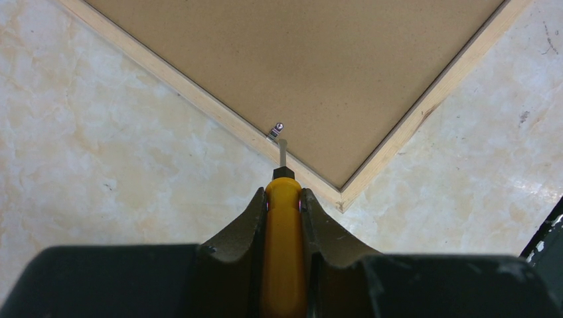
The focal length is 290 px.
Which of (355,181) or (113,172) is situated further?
(113,172)

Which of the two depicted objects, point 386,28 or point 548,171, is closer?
point 386,28

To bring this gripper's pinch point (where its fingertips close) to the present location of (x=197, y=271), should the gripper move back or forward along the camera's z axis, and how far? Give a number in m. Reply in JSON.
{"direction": "back", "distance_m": 0.114}

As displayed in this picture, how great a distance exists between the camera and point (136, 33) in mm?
269

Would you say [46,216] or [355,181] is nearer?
[355,181]

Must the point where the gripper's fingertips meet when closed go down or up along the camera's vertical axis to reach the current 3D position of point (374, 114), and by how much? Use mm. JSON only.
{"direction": "up", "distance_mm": 61}

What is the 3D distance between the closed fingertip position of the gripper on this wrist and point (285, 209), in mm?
33

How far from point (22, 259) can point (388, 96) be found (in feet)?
1.540

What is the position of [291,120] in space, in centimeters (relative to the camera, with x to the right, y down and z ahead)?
(0.5, -3.7, 27.8)

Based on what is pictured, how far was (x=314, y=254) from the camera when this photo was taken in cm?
7.0

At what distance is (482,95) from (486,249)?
0.166m

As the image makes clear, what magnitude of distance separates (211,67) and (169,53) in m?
0.042

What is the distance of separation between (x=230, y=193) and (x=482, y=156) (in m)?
0.260

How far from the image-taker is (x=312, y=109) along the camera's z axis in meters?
0.274

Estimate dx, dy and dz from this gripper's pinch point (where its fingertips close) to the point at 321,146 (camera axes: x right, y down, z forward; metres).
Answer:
(0.035, -0.032, 0.133)

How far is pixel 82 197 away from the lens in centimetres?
32.6

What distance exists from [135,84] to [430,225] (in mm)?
340

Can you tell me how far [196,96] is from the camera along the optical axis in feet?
0.915

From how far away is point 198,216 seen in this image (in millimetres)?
322

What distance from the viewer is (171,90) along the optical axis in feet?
0.943

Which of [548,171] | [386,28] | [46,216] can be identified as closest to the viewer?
[386,28]

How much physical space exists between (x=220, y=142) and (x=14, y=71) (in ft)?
0.739

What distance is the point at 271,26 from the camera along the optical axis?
0.842 ft

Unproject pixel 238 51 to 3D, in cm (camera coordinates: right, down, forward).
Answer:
(-4.4, -10.0, 26.5)

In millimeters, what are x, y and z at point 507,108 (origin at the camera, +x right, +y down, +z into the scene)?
(210, -48, 269)

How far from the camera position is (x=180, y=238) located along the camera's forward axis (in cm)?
33.1

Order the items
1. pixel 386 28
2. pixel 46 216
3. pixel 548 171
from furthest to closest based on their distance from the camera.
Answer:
pixel 46 216
pixel 548 171
pixel 386 28
